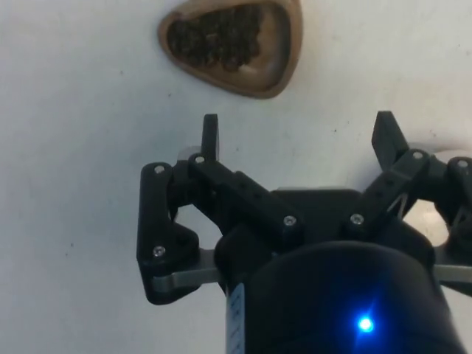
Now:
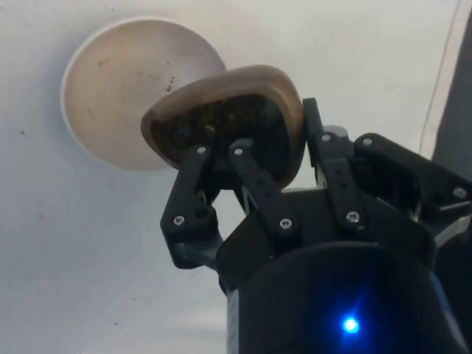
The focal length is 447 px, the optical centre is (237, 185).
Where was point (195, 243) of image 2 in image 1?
moved
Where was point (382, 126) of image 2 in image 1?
out of view
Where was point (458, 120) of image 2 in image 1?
out of view
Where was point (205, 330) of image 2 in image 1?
out of view
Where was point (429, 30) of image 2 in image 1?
out of view
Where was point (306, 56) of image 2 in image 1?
out of view
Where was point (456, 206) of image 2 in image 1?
out of view
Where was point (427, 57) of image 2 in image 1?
out of view
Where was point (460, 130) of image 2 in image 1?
out of view
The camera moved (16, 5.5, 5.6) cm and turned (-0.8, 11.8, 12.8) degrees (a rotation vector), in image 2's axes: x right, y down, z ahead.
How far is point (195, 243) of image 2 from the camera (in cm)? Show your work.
Match in image 1: it moved, so can't triangulate
Depth by eye ~ 15.4 cm
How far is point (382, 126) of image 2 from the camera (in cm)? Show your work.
Match in image 1: out of view, so can't triangulate
Depth by eye ~ 46.7 cm
